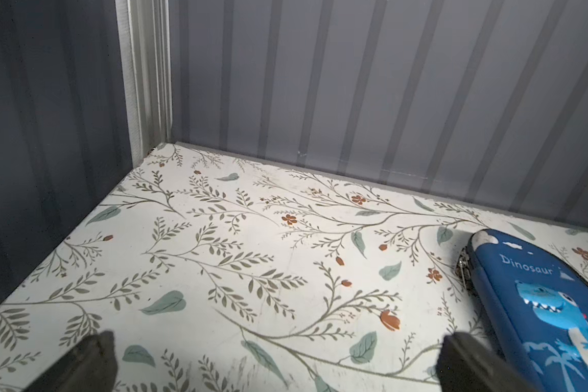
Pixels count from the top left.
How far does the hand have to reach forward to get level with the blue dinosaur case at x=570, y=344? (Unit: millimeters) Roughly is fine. The forward offset of the blue dinosaur case from the gripper's fingertips along the tool axis is 89 millimetres.
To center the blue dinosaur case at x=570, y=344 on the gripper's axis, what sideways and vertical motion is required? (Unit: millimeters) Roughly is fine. The sideways and vertical offset from the gripper's axis to the blue dinosaur case at x=570, y=344 is 200 millimetres to the right and 121 millimetres down.
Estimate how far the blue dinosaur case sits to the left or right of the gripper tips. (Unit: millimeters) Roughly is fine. For the fingers to line up with the blue dinosaur case, the hand should shift 200 millimetres to the right.
